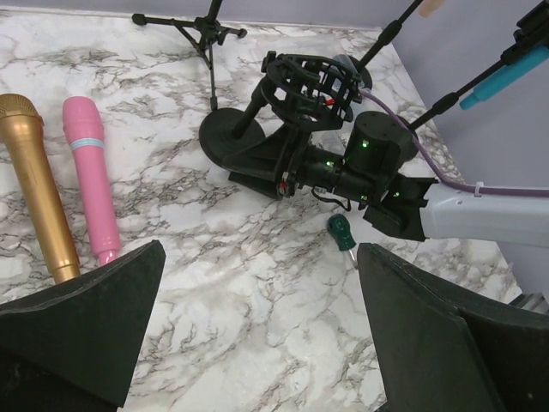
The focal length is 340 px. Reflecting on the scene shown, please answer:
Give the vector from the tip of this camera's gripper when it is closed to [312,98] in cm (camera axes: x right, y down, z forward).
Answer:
(4.4, -13.5, 20.0)

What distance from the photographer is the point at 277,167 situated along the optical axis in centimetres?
43.8

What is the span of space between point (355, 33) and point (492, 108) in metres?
0.35

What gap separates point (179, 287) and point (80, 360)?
35.8 centimetres

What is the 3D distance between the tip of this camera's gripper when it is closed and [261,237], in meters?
0.36

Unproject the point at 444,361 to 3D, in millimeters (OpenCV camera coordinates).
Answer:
(38, 35, 76)

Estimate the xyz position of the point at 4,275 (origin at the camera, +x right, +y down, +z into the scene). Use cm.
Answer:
(-29.3, 7.0, 35.8)

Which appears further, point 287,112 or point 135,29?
point 135,29

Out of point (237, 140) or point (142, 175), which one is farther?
point (237, 140)

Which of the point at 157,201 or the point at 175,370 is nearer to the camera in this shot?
the point at 175,370

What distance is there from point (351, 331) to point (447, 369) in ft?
1.55

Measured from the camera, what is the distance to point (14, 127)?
37.4 cm

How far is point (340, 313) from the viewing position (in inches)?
20.44

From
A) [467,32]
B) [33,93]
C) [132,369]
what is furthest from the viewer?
[467,32]

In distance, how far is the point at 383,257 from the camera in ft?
0.40

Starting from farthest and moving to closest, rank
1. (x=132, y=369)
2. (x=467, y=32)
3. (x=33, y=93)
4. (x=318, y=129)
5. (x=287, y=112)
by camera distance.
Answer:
(x=467, y=32) > (x=33, y=93) > (x=318, y=129) > (x=287, y=112) > (x=132, y=369)

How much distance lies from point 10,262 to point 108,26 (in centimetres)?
37.7

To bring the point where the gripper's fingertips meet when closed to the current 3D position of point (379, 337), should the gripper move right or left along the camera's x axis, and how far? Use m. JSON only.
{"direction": "right", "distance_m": 0.043}

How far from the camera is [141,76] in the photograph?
1.676 feet

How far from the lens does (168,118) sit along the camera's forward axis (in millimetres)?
506

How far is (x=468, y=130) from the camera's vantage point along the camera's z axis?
0.79 m

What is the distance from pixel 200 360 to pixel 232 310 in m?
0.07

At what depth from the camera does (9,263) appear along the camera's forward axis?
0.36 m

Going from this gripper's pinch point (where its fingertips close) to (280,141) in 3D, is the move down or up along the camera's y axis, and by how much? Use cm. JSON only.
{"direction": "up", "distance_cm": 10.9}

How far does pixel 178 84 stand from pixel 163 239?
0.26 meters

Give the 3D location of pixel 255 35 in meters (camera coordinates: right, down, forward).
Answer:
(-0.042, -0.338, 0.648)

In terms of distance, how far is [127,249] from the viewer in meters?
0.42
